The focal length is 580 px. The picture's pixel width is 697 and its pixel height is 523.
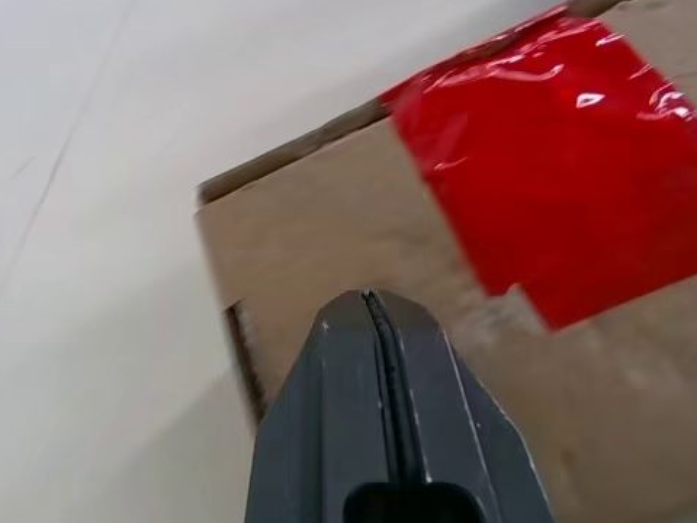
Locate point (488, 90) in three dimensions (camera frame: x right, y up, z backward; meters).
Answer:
(0.029, 0.035, -0.119)

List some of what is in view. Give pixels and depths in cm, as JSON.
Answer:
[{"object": "tape", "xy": [591, 202], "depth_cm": 9.8}]

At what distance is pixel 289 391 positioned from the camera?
70 mm

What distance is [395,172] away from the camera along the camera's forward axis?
0.381 feet

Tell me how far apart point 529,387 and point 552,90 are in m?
0.060

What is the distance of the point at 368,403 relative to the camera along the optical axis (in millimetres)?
63

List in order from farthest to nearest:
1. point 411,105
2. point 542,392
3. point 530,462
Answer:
1. point 411,105
2. point 542,392
3. point 530,462

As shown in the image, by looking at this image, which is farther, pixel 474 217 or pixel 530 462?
pixel 474 217

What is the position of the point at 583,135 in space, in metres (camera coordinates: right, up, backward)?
(0.042, 0.023, -0.105)

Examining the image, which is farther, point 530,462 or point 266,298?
point 266,298

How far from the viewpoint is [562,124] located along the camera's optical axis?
0.355ft

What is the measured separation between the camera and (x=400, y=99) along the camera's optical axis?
12.8 cm

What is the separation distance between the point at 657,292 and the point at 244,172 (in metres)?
0.088

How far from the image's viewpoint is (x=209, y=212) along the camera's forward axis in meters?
0.128

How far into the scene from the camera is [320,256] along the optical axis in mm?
111

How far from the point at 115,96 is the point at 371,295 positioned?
0.799 ft

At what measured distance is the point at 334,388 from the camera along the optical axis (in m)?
0.065

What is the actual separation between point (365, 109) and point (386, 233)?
38 mm
